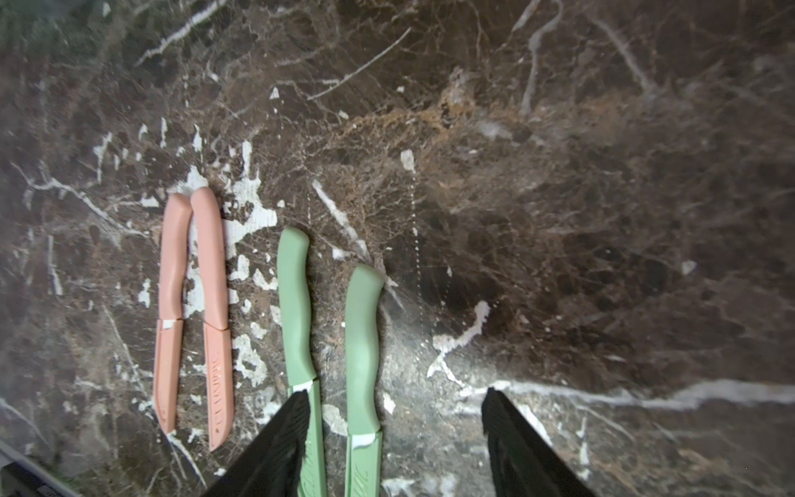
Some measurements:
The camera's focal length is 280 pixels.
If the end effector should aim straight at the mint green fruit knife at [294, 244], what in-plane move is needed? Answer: 5.9 cm left / 1.9 cm up
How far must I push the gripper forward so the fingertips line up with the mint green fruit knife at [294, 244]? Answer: approximately 8.1 cm
